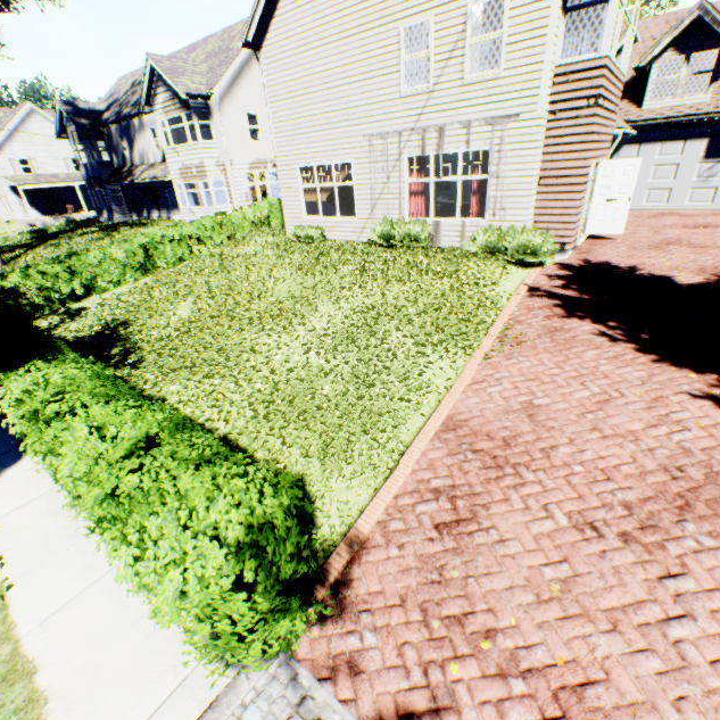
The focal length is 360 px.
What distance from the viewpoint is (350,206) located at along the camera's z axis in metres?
17.6

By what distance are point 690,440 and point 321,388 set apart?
5575 mm

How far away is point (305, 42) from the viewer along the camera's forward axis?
12264 mm

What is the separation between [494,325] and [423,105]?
753 cm

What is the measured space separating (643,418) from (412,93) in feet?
35.4

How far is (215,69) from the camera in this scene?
21.1 m

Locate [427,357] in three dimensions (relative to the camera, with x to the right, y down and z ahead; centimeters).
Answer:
(136, -5, 739)

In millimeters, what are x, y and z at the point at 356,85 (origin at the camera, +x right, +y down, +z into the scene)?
(-114, -8919, 11830)

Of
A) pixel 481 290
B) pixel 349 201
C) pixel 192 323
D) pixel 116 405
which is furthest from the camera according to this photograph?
pixel 349 201

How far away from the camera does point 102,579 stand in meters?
4.20

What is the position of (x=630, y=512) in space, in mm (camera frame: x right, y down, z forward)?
(3122, 1759, 4217)

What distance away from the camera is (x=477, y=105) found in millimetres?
10060

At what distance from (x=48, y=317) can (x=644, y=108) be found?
966 inches

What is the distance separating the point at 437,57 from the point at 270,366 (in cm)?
980

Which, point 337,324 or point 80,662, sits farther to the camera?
point 337,324

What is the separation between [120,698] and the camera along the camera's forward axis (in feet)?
10.5

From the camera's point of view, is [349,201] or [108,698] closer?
[108,698]

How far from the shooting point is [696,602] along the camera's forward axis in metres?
3.43

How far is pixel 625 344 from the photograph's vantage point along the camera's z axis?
685 cm

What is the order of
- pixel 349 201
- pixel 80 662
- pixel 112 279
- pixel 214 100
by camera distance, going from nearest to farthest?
pixel 80 662
pixel 112 279
pixel 349 201
pixel 214 100

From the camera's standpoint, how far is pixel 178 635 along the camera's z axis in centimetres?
364

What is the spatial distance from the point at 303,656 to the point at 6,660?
9.52 ft
